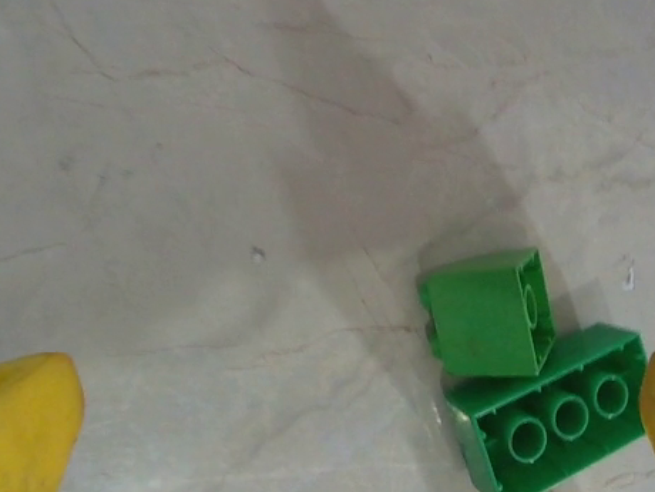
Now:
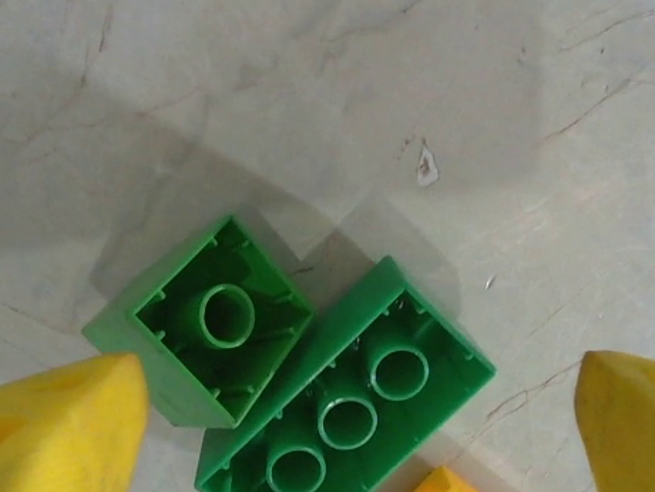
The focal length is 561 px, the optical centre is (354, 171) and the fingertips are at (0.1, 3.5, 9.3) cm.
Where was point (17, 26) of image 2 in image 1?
[456, 83]
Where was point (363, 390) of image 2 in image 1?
[583, 399]
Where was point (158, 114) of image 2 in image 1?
[504, 171]
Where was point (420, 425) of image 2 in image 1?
[608, 442]
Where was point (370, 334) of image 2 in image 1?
[598, 362]
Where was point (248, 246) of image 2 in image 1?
[540, 272]
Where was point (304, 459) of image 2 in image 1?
[535, 432]
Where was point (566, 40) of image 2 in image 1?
out of view
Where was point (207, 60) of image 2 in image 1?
[542, 155]
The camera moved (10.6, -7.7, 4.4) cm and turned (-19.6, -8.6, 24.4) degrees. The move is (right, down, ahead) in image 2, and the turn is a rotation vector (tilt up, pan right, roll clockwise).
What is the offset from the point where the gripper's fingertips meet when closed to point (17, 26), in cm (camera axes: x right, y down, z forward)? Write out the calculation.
In image 1: (456, 83)
Lens distortion: small
Corrected for the turn = (456, 83) rotated by (19.6, 8.6, -24.4) degrees = (465, -198)
Disparity in x = 465 − 17 = 448 px
Pixels from centre = 465 − 354 = 111 px
Depth = (focal length × move right − pixels from centre × move ahead) ÷ disparity = (561 × 10.6 − 111 × 4.4) ÷ 448 = (5946.6 − 488.4) ÷ 448 = 5458.2 ÷ 448 = 12.2 cm
Right of the camera = (x − centre x) × depth ÷ focal length = (17 − 354) × 12.2 ÷ 561 = -7.3 cm
Down from the camera = (y − centre y) × depth ÷ focal length = (26 − 171) × 12.2 ÷ 561 = -3.2 cm
Offset = (right, down, depth) − fingertips = (-7.3, -3.2, 12.2) − (0.1, 3.5, 9.3) = (-7.4, -6.7, 2.9) cm
Between the fingers? no
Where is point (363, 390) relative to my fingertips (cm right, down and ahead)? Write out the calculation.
In image 1: (583, 399)
Lens distortion: small
Corrected for the turn = (583, 399) rotated by (19.6, 8.6, -24.4) degrees = (711, 77)
Disparity in x = 711 − 363 = 348 px
Pixels from centre = 711 − 354 = 357 px
Depth = (focal length × move right − pixels from centre × move ahead) ÷ disparity = (561 × 10.6 − 357 × 4.4) ÷ 348 = (5946.6 − 1570.8) ÷ 348 = 4375.8 ÷ 348 = 12.6 cm
Right of the camera = (x − centre x) × depth ÷ focal length = (363 − 354) × 12.6 ÷ 561 = 0.2 cm
Down from the camera = (y − centre y) × depth ÷ focal length = (390 − 171) × 12.6 ÷ 561 = 4.9 cm
Offset = (right, down, depth) − fingertips = (0.2, 4.9, 12.6) − (0.1, 3.5, 9.3) = (0.1, 1.4, 3.3) cm
Between the fingers? no
